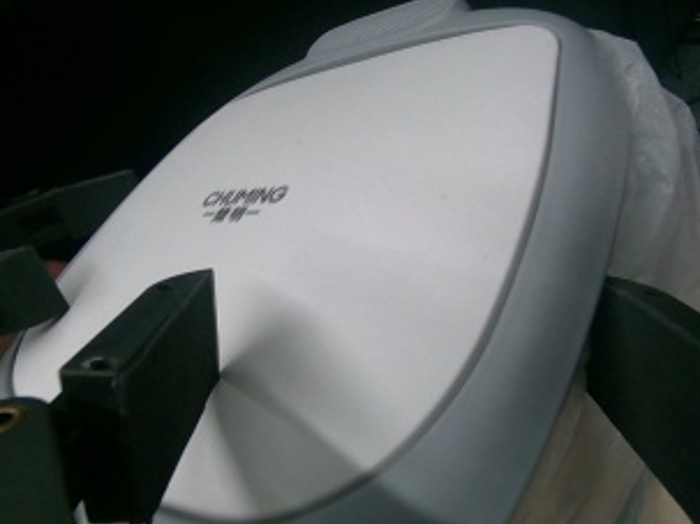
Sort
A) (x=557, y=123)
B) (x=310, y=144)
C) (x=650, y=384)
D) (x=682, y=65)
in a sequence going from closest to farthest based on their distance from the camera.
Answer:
(x=650, y=384) → (x=557, y=123) → (x=310, y=144) → (x=682, y=65)

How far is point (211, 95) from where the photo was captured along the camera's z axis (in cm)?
109.4

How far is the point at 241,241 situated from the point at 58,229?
12.9 cm

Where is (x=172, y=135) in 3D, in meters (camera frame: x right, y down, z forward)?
(-0.385, -0.275, 1.084)

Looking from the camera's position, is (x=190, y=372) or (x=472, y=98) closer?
(x=190, y=372)

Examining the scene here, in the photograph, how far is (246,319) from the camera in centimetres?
10.7

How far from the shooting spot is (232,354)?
10.0 cm

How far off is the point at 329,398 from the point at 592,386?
0.05m

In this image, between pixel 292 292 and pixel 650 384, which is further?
pixel 292 292

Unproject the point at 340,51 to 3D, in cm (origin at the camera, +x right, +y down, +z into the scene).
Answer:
(-0.4, -8.3, 19.9)

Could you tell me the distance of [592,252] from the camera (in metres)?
0.09

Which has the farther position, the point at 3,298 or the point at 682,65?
the point at 682,65

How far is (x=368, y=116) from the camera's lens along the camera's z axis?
0.514 ft

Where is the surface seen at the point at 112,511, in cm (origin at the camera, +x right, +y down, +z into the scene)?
(-3.0, 3.1, 6.3)

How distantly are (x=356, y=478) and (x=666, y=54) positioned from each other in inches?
71.74

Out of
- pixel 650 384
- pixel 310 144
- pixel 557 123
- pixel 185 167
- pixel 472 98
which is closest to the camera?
pixel 650 384

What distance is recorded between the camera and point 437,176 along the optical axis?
0.351 ft

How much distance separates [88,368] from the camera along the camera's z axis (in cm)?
6.1

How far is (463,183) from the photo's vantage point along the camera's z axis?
0.330 feet

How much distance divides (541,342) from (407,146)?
0.07m

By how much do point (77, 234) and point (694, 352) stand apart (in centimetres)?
23.4

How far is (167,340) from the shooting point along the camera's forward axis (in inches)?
2.84
